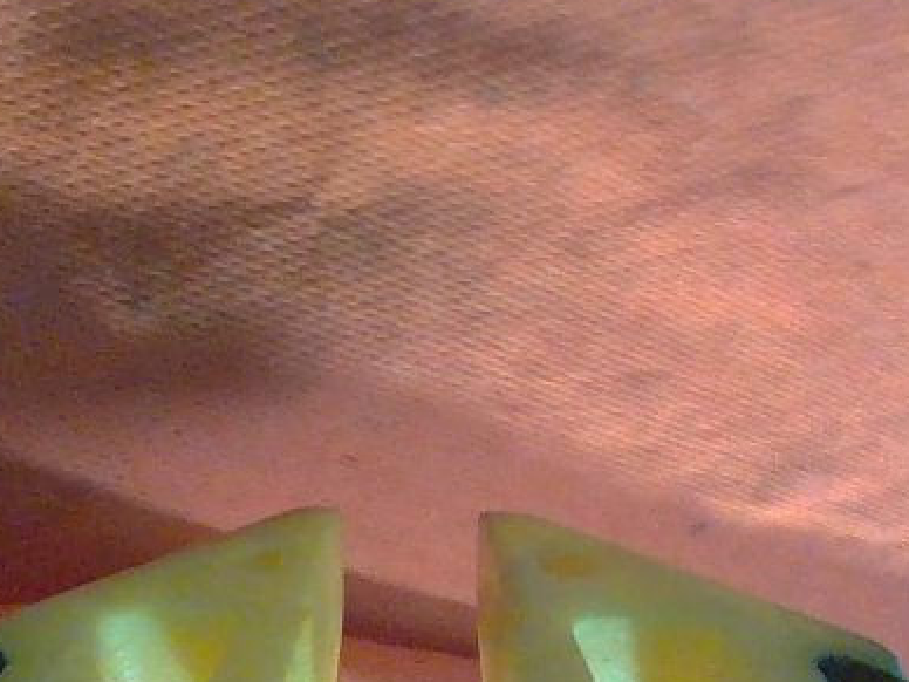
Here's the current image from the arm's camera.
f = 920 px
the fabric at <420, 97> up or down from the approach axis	up
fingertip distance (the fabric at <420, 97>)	48 mm
